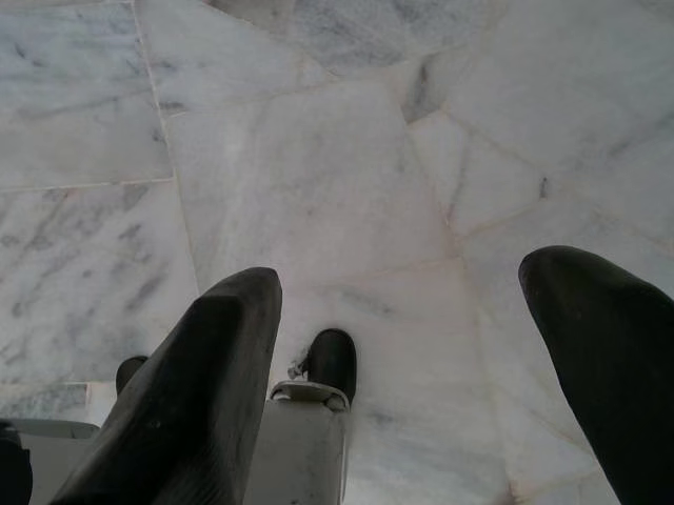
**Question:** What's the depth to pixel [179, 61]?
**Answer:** 27.8 in

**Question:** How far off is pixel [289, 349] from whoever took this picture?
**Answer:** 25.6 in

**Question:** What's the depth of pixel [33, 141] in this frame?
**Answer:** 27.9 in

